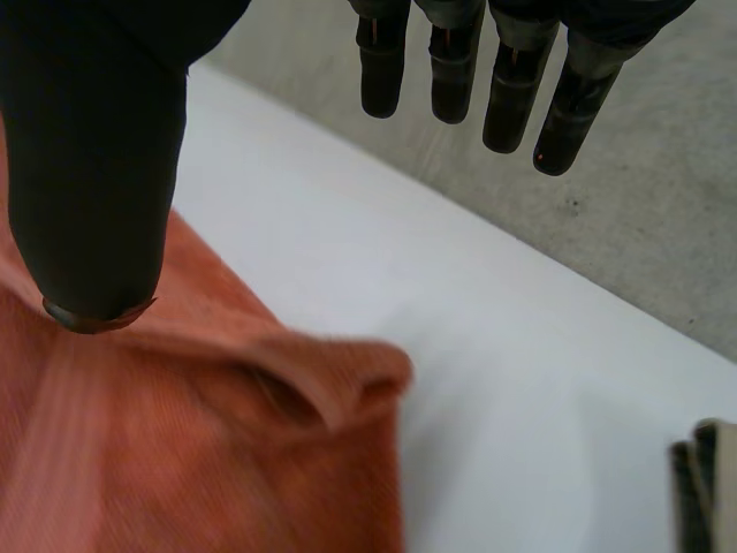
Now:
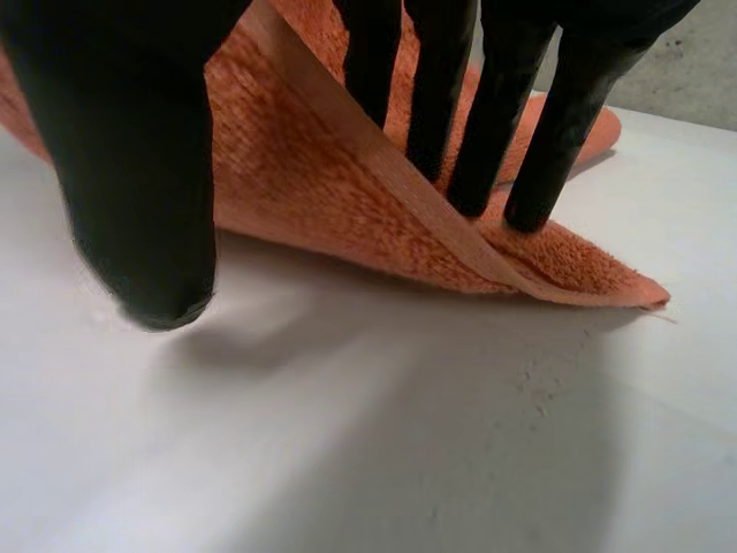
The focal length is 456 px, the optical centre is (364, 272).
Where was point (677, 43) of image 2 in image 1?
[575, 203]
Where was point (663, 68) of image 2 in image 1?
[561, 220]
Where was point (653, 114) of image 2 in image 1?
[547, 256]
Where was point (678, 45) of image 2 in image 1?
[575, 205]
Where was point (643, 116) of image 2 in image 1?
[536, 260]
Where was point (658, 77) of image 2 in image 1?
[556, 226]
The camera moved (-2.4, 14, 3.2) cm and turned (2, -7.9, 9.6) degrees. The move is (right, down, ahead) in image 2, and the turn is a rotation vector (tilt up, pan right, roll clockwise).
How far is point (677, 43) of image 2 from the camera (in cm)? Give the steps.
Same point in image 1: (575, 203)
Lens distortion: small
Without the rotation = (575, 203) rotated by (-2, 7.9, -9.6) degrees = (640, 173)
Disparity in y = 173 - 43 = 130 px
Pixels from centre = 173 - 272 = -99 px
Depth = (focal length * move down - pixels from centre * move ahead) / disparity = (456 * 14 - (-99) * 3.2) / 130 = (6384 - (-316.8)) / 130 = 6700.8 / 130 = 51.5 cm
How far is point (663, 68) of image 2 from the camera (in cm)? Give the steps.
Same point in image 1: (561, 220)
Lens distortion: small
Without the rotation = (561, 220) rotated by (-2, 7.9, -9.6) degrees = (628, 193)
Disparity in y = 193 - 68 = 125 px
Pixels from centre = 193 - 272 = -79 px
Depth = (focal length * move down - pixels from centre * move ahead) / disparity = (456 * 14 - (-79) * 3.2) / 125 = (6384 - (-252.8)) / 125 = 6636.8 / 125 = 53.1 cm
